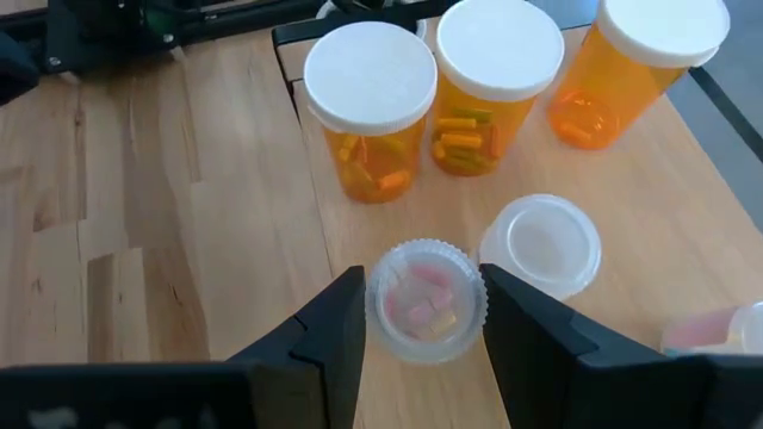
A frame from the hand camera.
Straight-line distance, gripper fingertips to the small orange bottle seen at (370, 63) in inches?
2.9in.
